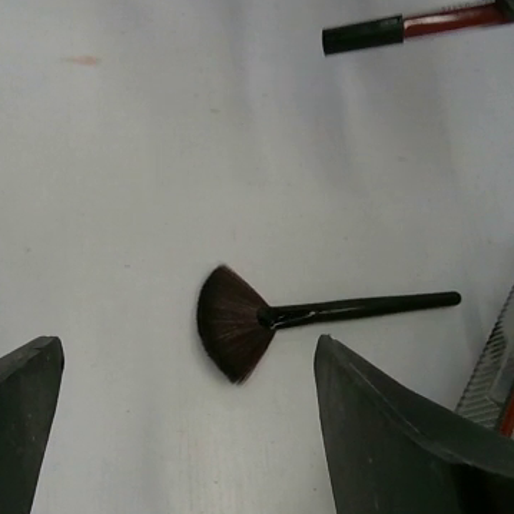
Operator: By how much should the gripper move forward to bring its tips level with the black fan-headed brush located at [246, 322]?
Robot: about 13.2 centimeters
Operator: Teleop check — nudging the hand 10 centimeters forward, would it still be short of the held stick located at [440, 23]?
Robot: yes
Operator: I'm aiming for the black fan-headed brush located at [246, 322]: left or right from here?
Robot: right
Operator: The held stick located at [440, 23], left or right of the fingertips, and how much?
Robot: right by 11.4 centimeters
